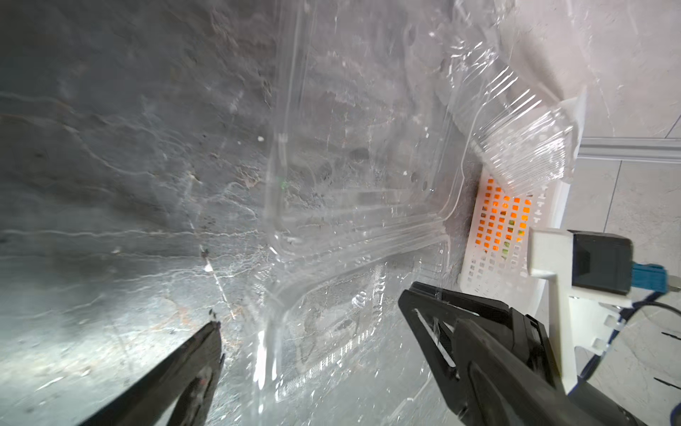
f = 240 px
The depth of point x=594, y=140 is 0.534 m.
Of the two, point x=364, y=194 and point x=481, y=285, the one nearest the camera is point x=364, y=194.
In the depth comparison of point x=593, y=300 and point x=209, y=83, the closer one is point x=209, y=83.
From the viewpoint of this photo, point x=275, y=135 is 0.135 m away.
The range from the camera to point x=206, y=309 is 0.126 m.
Between point x=209, y=83 and point x=593, y=300, the distance is 0.241 m.
